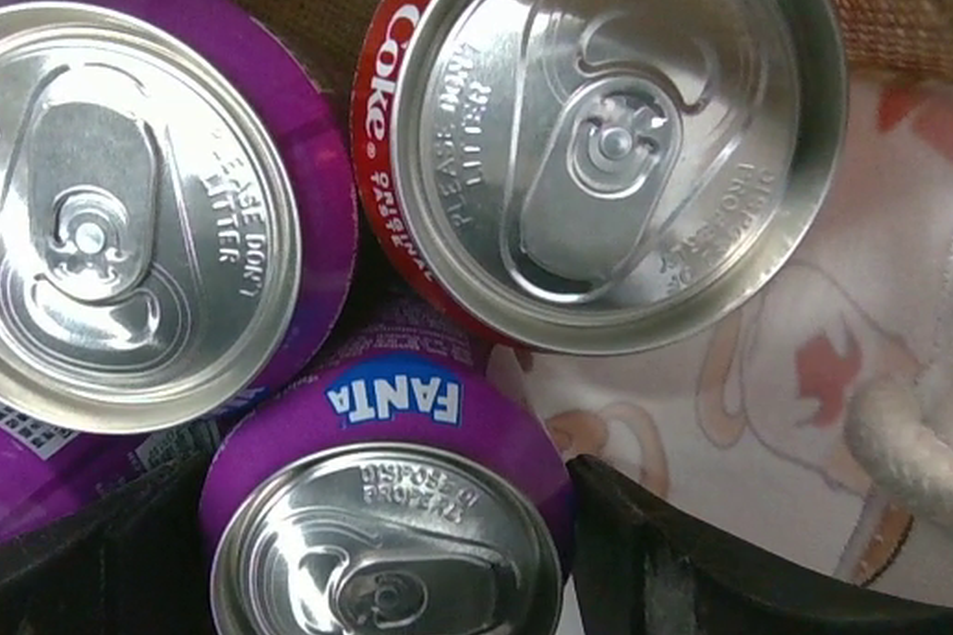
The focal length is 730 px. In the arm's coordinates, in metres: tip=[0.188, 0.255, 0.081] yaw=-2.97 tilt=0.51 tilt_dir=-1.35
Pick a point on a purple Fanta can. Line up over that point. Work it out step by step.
Purple Fanta can: pixel (386, 587)
Spot straight below the gripper: (401, 460)
Error right in the image ≈ 0.000 m
Error up in the image ≈ 0.001 m
Image right, in the arm's axes = (cos(yaw), sin(yaw)) = (cos(-2.97), sin(-2.97)) = (-0.985, -0.171)
Image up, in the arm's axes = (-sin(yaw), cos(yaw)) = (0.171, -0.985)
Move = error right * image right + error up * image up = 0.000 * (-0.985, -0.171) + 0.001 * (0.171, -0.985) = (0.000, -0.001) m
Goal = tip + move = (0.188, 0.255) + (0.000, -0.001) = (0.188, 0.254) m
Distance to move = sqrt(0.000^2 + (-0.001)^2) = 0.001 m
Lined up before the move (within 0.02 m)? 0.001 < 0.02, so yes
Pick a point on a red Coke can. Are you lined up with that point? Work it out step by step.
Red Coke can: pixel (625, 126)
Spot straight below the gripper: (401, 460)
Error right in the image ≈ 0.029 m
Error up in the image ≈ 0.066 m
Image right, in the arm's axes = (cos(yaw), sin(yaw)) = (cos(-2.97), sin(-2.97)) = (-0.985, -0.171)
Image up, in the arm's axes = (-sin(yaw), cos(yaw)) = (0.171, -0.985)
Move = error right * image right + error up * image up = 0.029 * (-0.985, -0.171) + 0.066 * (0.171, -0.985) = (-0.017, -0.070) m
Goal = tip + move = (0.188, 0.255) + (-0.017, -0.070) = (0.171, 0.185) m
Distance to move = sqrt((-0.017)^2 + (-0.070)^2) = 0.072 m
Lined up (within 0.02 m)? 0.072 >= 0.02, so no
